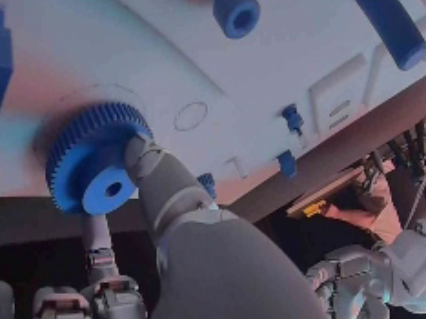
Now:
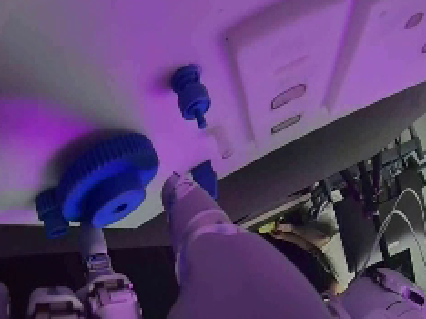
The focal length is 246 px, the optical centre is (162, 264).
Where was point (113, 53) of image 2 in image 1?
[264, 104]
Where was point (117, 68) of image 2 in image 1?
[263, 109]
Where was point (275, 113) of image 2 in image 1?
[332, 118]
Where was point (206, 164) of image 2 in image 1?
[286, 153]
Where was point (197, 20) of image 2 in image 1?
[299, 86]
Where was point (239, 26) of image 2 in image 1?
[316, 83]
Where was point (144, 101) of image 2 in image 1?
[268, 122]
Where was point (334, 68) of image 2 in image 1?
[365, 85]
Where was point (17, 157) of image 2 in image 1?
[202, 153]
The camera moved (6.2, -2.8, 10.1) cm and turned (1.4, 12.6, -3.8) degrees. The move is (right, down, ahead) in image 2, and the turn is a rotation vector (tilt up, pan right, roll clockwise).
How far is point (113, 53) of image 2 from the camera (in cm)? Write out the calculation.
Same point in image 1: (264, 104)
Lens distortion: too large to triangulate
Estimated depth ≈ 7.3 cm
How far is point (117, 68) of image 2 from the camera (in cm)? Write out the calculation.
Same point in image 1: (263, 109)
Lens distortion: too large to triangulate
Estimated depth ≈ 8.0 cm
